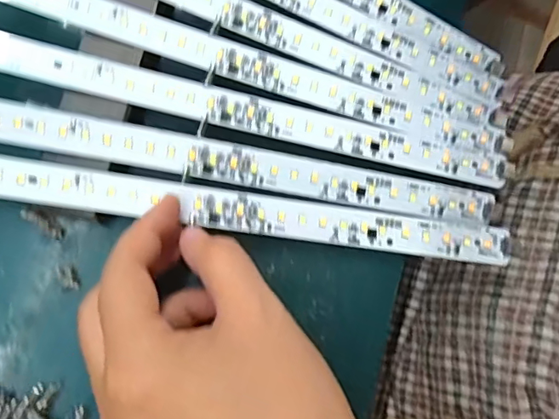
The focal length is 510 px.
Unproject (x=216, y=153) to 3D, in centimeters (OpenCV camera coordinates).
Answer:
(-3.0, -2.7, 23.8)

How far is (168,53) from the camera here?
0.242 m

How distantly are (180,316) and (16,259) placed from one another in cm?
8.8

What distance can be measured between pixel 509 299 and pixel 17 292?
0.800 ft

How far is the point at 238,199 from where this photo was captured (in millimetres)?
241

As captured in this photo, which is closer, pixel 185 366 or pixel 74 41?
pixel 185 366

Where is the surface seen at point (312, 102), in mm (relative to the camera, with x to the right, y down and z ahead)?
(16, -54, 254)

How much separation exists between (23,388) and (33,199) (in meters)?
0.085

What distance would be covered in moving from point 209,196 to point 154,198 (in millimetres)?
26

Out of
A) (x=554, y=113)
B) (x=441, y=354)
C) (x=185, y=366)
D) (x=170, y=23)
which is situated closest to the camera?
(x=185, y=366)

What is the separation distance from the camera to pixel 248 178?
244 mm

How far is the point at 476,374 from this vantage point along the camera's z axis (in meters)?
0.283

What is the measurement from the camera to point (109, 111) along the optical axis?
23.4 cm

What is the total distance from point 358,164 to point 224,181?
0.218 feet

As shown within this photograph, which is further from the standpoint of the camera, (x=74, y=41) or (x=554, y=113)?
(x=554, y=113)

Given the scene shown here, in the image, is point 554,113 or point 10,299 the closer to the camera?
point 10,299

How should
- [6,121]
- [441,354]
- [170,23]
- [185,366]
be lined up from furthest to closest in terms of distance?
1. [441,354]
2. [170,23]
3. [6,121]
4. [185,366]

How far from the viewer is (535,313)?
0.266 metres

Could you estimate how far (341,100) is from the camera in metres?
0.257

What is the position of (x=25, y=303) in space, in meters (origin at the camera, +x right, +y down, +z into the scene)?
(-0.120, 0.044, 0.235)

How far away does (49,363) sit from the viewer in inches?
9.14

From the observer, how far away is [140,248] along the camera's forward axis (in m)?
0.201

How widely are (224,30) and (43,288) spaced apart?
0.504 feet
